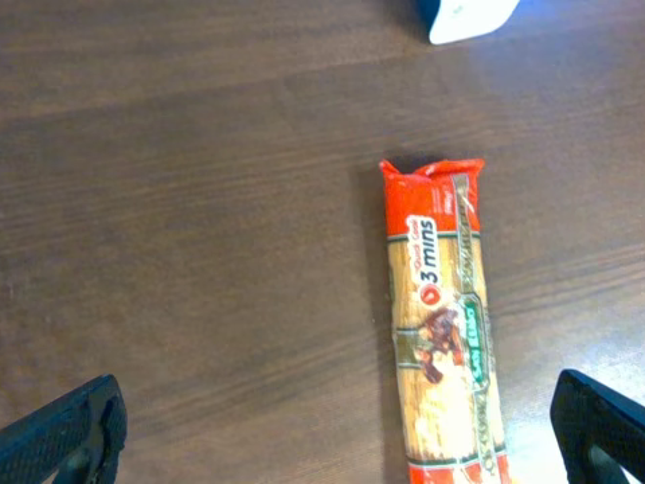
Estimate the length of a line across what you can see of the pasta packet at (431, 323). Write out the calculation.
True size ≈ 8.1 cm
Endpoints: (392, 327), (488, 318)
Apparent size = sqrt((488 - 392)^2 + (327 - 318)^2) = 96 px
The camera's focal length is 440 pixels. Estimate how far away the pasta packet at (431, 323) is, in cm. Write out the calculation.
Depth = focal length * true size / apparent size = 440 * 8.1 / 96 = 37.1 cm
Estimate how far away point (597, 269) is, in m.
0.432
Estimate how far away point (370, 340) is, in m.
0.378
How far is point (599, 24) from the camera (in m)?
0.478
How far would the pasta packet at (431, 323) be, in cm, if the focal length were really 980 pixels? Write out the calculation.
Depth = focal length * true size / apparent size = 980 * 8.1 / 96 = 82.7 cm
